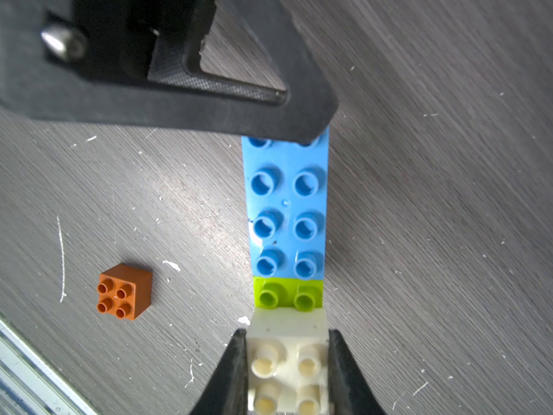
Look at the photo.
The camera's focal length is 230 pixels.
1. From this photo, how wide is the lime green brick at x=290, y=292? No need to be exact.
1 cm
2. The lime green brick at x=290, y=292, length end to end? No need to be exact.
3 cm
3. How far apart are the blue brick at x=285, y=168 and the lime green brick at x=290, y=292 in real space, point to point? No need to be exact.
5 cm
